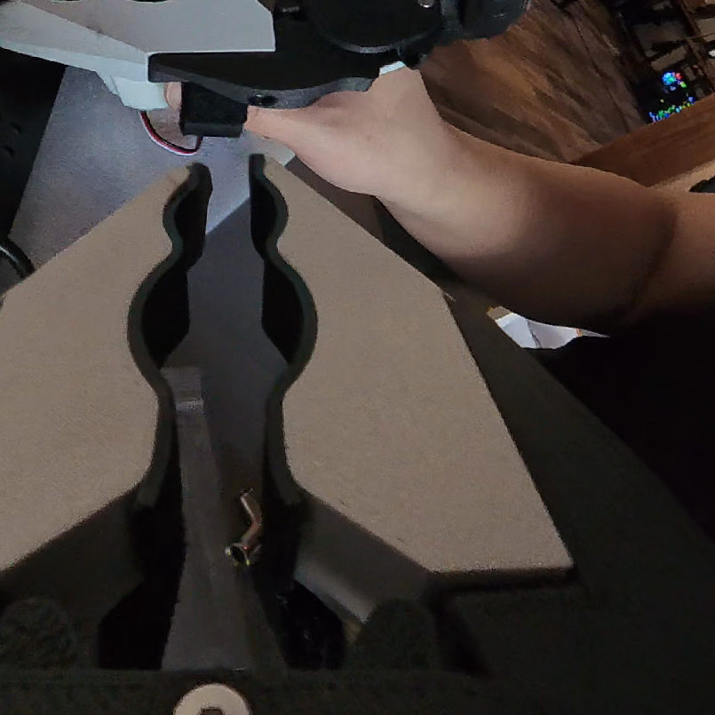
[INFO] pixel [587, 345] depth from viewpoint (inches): 16.2
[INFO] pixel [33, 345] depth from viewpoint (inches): 3.3
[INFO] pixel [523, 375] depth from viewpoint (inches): 3.6
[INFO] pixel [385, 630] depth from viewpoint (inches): 2.6
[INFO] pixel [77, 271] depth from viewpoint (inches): 3.8
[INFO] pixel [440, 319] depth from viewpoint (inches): 3.8
